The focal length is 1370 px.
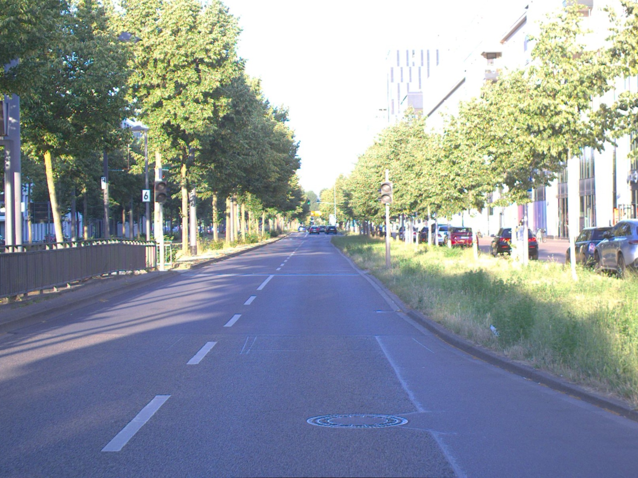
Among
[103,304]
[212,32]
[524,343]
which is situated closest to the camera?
[524,343]

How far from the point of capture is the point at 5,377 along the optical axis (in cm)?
1363

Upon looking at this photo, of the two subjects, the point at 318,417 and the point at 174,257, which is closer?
the point at 318,417

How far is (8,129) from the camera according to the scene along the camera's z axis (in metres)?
23.8

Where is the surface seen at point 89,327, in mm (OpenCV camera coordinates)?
(-3475, 1330, 20741)

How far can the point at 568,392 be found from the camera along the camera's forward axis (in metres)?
12.6

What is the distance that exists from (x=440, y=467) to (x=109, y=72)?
22635mm

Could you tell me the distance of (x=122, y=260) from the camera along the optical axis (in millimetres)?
34333

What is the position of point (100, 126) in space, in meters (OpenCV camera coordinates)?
(-4.97, -2.56, 31.10)

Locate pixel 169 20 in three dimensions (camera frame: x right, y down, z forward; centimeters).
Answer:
(-540, -783, 4925)

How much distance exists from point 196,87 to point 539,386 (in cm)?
3840

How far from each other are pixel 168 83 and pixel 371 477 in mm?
44052

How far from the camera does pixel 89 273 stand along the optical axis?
29.7 meters

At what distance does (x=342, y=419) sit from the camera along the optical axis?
10805 mm

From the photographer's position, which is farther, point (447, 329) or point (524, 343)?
point (447, 329)

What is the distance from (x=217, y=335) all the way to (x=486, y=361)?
4786mm

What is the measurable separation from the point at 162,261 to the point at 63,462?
33.3 metres

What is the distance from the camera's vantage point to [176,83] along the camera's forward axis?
50.1 meters

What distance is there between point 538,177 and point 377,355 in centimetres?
2842

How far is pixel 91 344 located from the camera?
692 inches

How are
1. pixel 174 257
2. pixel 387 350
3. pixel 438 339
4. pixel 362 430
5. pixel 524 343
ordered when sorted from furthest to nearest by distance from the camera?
pixel 174 257, pixel 438 339, pixel 387 350, pixel 524 343, pixel 362 430

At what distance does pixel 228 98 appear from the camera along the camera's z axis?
49955 mm

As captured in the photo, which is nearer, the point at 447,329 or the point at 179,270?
the point at 447,329
